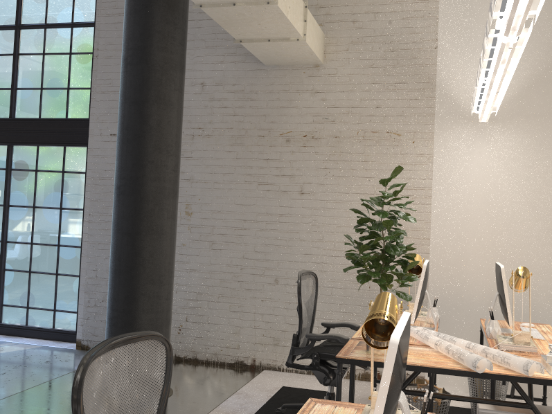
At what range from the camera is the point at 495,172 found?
5498mm

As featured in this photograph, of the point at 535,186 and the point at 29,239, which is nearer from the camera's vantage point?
the point at 535,186

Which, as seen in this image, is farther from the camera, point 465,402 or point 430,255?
point 430,255

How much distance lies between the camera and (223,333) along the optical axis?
616 cm

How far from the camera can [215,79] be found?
6.26m

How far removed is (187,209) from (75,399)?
4.65 m

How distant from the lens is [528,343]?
12.3 ft

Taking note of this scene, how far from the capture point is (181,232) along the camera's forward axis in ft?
20.7

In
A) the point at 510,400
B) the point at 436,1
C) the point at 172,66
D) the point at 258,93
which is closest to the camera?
the point at 172,66

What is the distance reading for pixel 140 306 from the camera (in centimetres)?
487

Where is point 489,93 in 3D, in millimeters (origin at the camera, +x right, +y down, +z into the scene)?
(1437, -768, 4094)

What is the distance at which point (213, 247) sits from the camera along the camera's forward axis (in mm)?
6213

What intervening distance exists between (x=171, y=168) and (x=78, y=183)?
2451mm

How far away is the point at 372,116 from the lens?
581 cm

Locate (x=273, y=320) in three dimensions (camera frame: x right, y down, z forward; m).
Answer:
(-0.03, 1.10, 6.02)

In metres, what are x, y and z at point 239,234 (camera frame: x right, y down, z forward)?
(-0.36, 0.27, 6.14)

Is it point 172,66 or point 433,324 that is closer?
point 433,324

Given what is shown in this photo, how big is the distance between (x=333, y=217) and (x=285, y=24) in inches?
76.6

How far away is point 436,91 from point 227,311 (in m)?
2.94

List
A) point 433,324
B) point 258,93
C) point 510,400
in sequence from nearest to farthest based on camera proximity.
point 433,324
point 510,400
point 258,93

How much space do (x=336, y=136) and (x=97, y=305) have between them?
3080 mm

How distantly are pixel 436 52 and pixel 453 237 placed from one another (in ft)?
5.66

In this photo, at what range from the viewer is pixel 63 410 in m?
4.58
